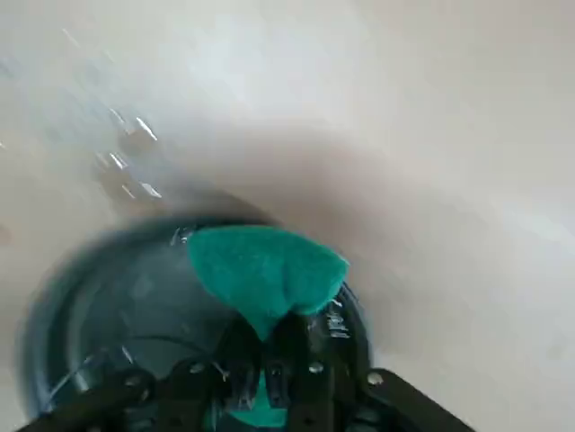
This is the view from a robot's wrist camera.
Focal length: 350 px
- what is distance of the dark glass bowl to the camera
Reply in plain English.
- About 177 mm.
